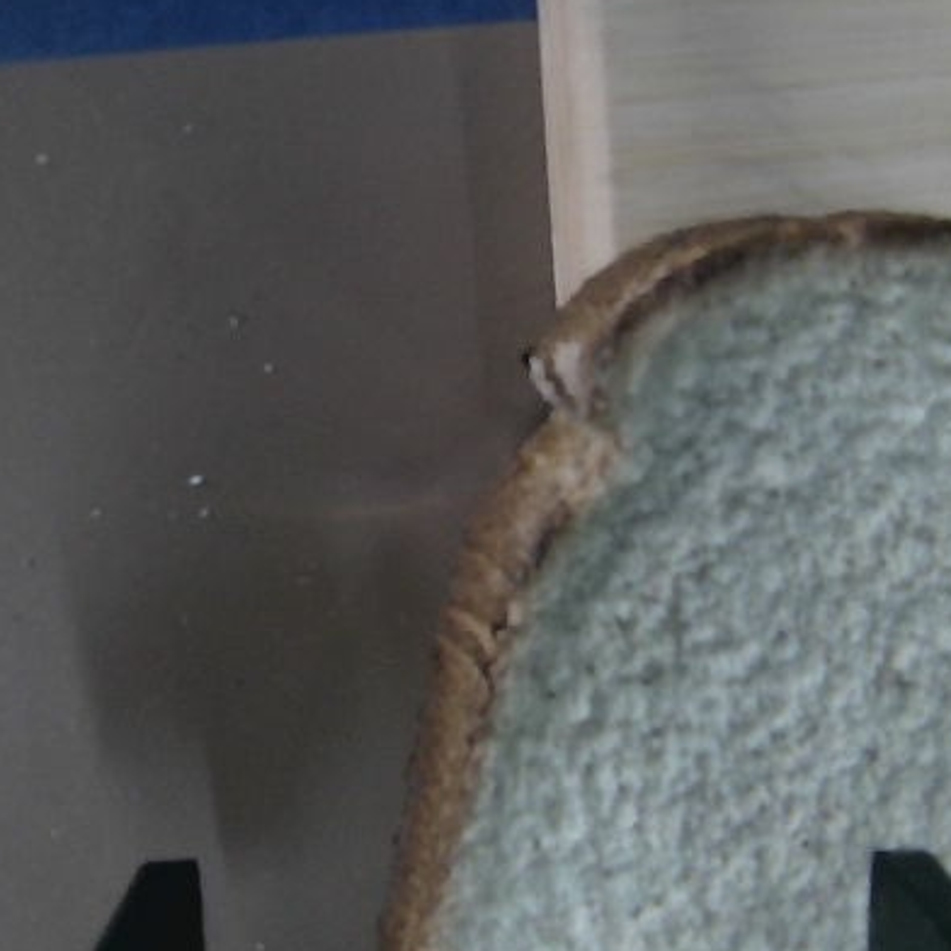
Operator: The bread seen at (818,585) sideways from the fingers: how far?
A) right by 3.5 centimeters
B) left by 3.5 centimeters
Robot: A) right by 3.5 centimeters
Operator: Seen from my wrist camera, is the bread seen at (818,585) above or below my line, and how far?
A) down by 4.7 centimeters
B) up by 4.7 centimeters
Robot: B) up by 4.7 centimeters
